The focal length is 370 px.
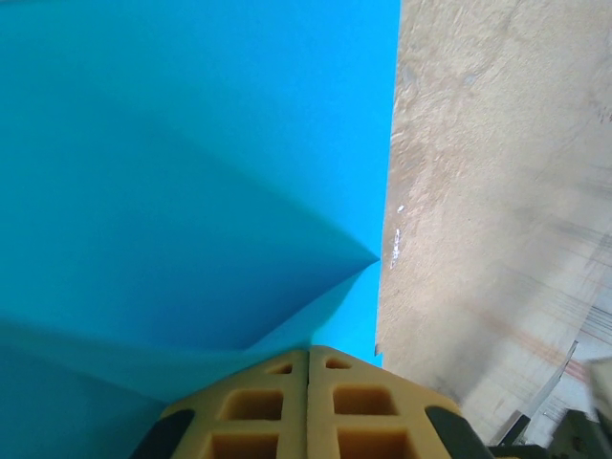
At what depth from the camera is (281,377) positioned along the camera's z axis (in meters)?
0.075

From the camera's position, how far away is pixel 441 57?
0.083 meters

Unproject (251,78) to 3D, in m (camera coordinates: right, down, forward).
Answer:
(-0.007, -0.022, 0.055)

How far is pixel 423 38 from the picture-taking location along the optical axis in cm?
7.7

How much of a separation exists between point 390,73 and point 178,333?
0.206ft

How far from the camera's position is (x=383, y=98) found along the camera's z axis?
0.246 ft

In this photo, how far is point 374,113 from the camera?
7.5 centimetres

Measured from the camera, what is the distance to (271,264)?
0.072 m

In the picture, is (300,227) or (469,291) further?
(469,291)

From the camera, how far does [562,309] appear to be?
358mm

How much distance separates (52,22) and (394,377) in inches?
3.00

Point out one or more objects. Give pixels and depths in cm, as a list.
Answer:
- paper (172, 163): 5.2 cm

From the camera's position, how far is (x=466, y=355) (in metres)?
0.193

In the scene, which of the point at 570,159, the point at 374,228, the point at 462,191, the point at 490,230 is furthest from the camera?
the point at 570,159

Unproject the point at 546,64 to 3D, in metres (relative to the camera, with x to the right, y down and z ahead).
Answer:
(0.080, -0.053, 0.121)

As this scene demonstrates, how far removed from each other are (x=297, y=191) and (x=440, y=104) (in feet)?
0.152

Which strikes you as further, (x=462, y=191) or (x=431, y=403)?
(x=462, y=191)

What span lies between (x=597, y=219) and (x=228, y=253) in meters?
0.336
